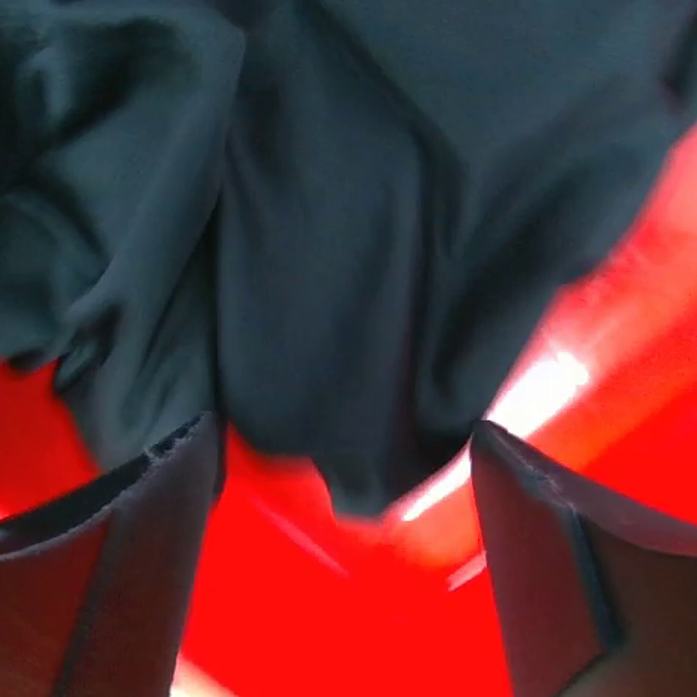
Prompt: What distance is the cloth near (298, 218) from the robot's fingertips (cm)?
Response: My estimate: 5.4 centimeters.

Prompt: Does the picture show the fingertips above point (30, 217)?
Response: No.

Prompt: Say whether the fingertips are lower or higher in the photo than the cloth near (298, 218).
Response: In the photo, the fingertips appear lower than the cloth near (298, 218).

